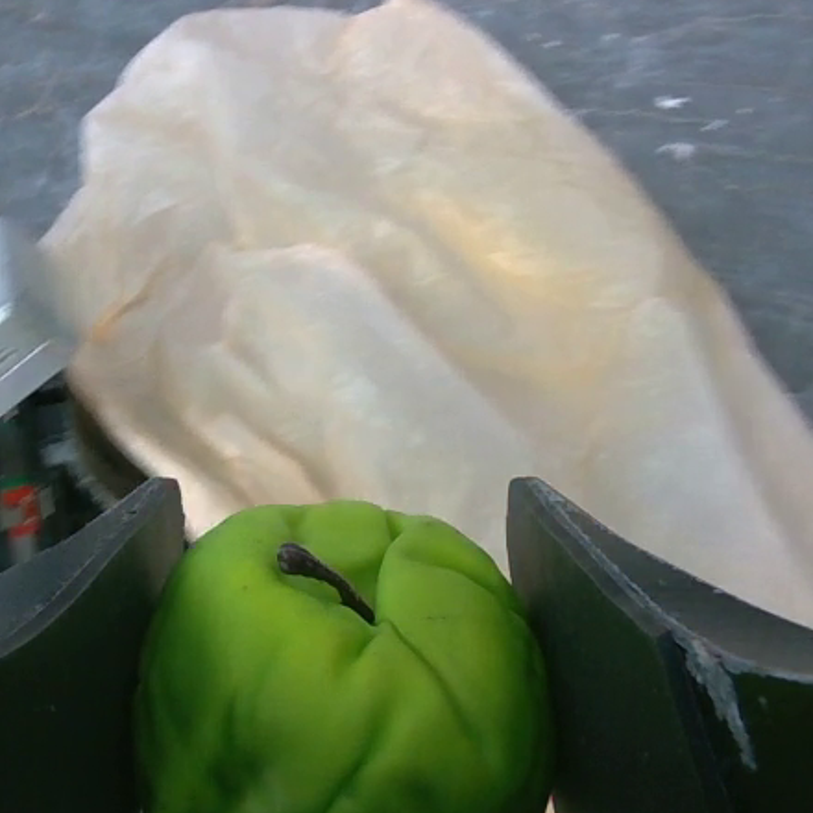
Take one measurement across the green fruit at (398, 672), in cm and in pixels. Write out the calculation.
Actual size ≈ 5.5 cm
Endpoints: (141, 672), (544, 672)
Apparent size = 544 − 141 = 403 px
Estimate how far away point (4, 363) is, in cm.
19.4
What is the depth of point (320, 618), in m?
0.101
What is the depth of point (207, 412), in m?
0.243
